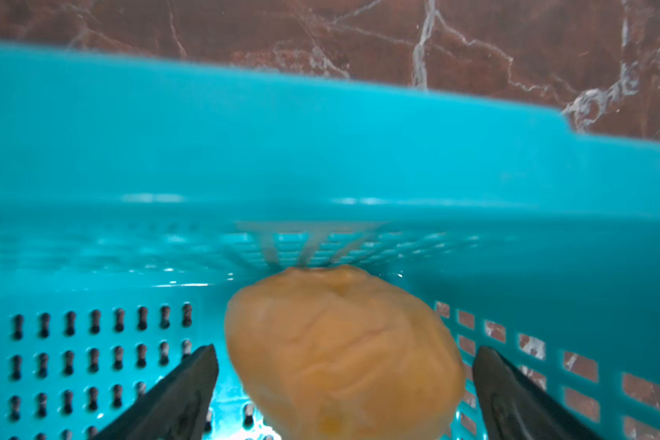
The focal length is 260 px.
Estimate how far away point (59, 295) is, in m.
0.109
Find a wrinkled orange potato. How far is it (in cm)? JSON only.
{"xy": [345, 358], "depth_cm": 7.7}
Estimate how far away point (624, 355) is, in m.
0.071
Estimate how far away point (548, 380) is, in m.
0.088
